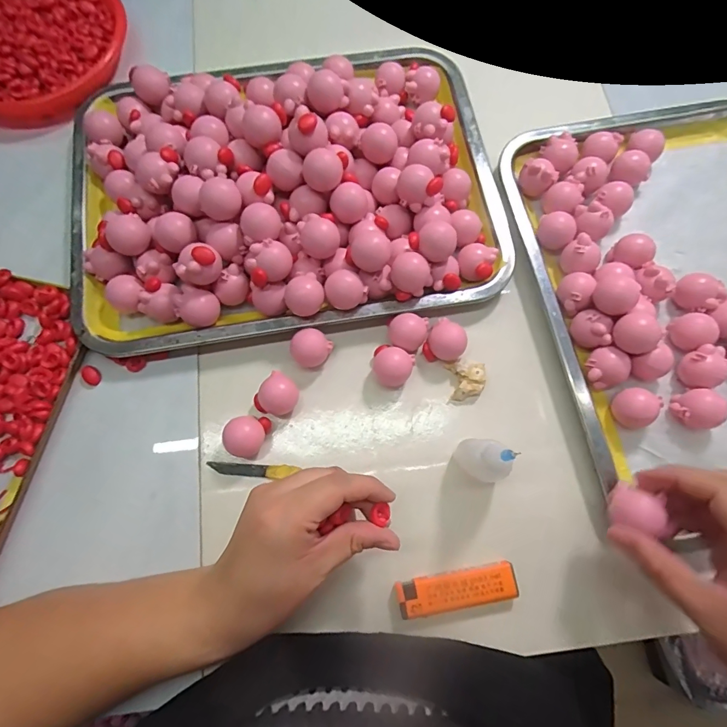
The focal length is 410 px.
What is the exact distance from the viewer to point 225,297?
32.6cm

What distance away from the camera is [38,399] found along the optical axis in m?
0.313

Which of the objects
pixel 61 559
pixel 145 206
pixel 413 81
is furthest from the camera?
pixel 413 81

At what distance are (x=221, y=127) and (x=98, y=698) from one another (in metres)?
0.390

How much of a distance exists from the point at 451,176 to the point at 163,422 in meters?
0.305

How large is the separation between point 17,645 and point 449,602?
0.253 meters

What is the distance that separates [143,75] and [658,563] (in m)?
0.521

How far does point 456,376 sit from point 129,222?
0.911 feet

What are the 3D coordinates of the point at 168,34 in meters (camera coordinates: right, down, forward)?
(-0.193, -0.326, 0.410)

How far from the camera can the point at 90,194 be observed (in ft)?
1.158

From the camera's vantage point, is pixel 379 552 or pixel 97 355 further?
pixel 97 355

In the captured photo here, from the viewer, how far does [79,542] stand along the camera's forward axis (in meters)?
0.293

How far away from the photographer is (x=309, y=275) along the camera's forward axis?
31.1 centimetres

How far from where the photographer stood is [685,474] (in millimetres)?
231

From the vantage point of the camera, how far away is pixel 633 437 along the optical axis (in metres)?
0.314

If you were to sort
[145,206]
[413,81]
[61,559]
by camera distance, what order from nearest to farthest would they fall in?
[61,559] < [145,206] < [413,81]

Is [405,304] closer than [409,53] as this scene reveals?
Yes

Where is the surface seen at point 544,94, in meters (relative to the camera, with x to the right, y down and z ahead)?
(0.244, -0.361, 0.556)

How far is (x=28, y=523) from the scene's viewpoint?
0.297m

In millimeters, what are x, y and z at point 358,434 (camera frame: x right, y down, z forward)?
(-4, 56, 322)

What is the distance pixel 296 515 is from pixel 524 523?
175mm

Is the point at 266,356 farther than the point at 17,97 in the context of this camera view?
No

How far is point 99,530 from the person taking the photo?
29.5cm
